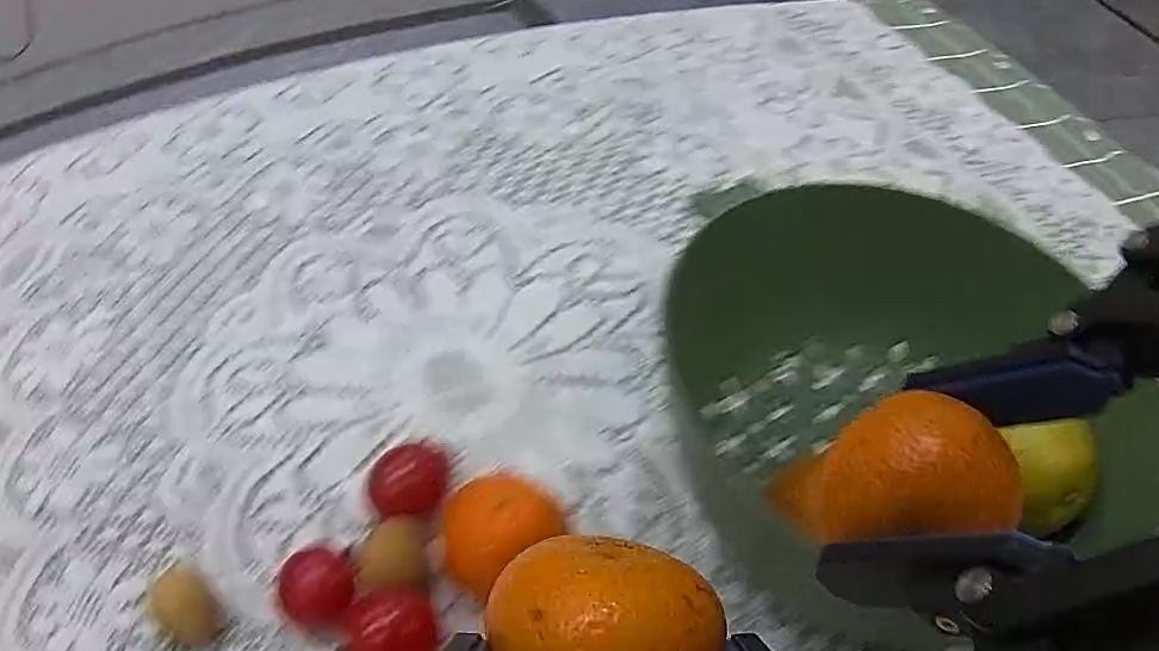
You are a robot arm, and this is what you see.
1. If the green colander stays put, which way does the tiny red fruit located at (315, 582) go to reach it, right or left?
Right
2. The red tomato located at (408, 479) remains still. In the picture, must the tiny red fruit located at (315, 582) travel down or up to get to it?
Up
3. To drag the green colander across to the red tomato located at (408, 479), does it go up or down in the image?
Down
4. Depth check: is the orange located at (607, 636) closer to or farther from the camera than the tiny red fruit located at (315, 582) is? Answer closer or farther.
Closer
